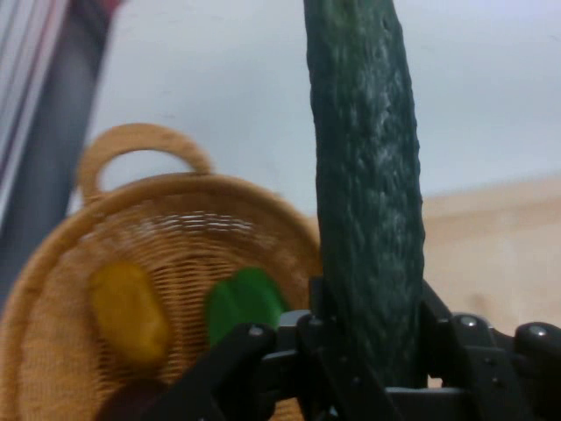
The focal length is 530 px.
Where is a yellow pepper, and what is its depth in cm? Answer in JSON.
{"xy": [131, 310], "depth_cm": 39.6}
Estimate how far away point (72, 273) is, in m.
0.435
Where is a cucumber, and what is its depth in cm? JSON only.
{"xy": [369, 193], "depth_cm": 14.0}
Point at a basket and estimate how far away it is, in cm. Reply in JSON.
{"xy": [53, 288], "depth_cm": 42.5}
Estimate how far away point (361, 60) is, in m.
0.140
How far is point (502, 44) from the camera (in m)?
0.544
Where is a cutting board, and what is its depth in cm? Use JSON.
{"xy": [491, 237], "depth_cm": 45.6}
